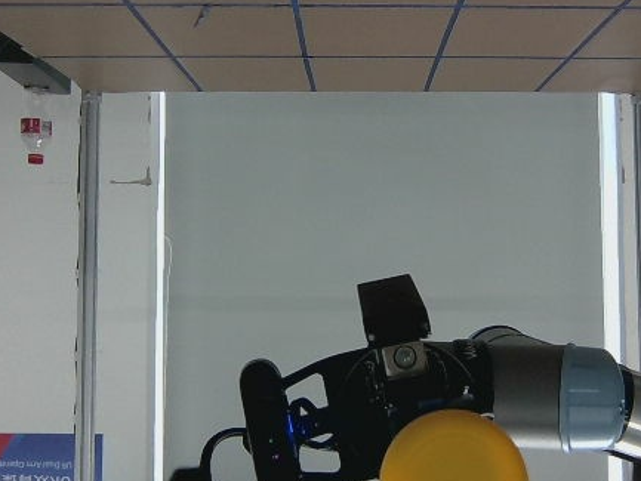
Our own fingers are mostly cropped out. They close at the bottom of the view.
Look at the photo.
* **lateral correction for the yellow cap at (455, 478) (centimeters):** 1.3 right
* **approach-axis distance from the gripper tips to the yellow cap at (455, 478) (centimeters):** 3.6
